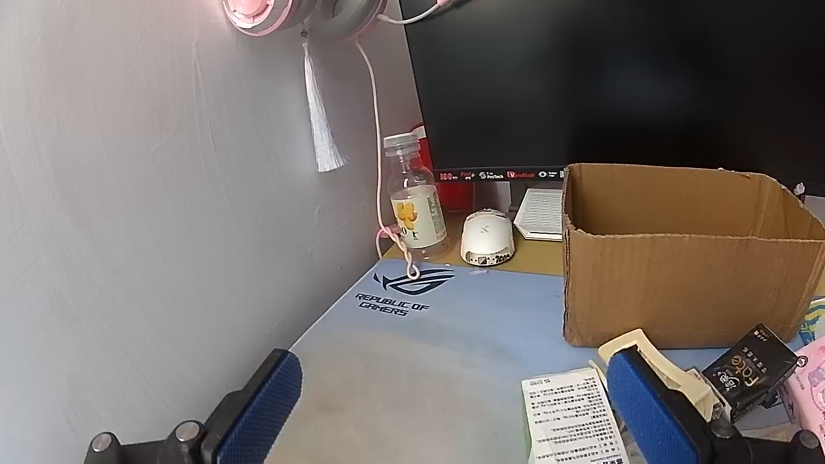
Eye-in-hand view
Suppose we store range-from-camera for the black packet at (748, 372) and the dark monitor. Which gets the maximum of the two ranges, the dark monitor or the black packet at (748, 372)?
The dark monitor
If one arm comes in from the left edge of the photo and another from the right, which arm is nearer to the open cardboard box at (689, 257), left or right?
Right
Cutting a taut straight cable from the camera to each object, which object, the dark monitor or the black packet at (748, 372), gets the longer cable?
The dark monitor
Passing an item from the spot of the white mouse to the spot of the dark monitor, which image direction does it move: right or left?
Right
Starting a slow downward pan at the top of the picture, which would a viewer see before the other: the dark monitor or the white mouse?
The dark monitor
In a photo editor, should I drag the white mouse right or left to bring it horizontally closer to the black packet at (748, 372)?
Right
